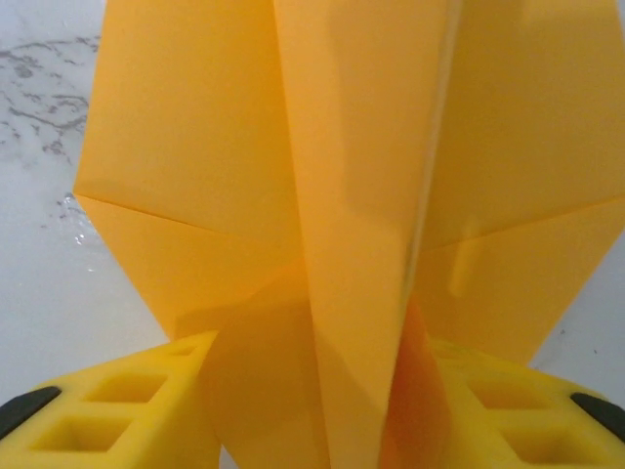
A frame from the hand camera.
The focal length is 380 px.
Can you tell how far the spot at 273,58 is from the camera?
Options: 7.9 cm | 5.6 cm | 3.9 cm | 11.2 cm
7.9 cm
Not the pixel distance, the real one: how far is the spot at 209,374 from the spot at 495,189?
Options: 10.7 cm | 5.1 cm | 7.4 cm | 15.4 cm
7.4 cm
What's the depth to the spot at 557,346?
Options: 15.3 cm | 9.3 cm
9.3 cm
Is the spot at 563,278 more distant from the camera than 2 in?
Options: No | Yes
Yes
